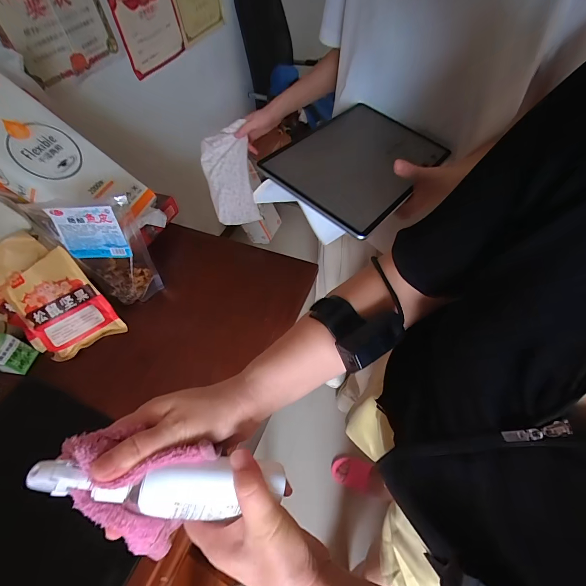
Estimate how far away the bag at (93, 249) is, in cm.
60.1
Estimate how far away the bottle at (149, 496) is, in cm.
23.1
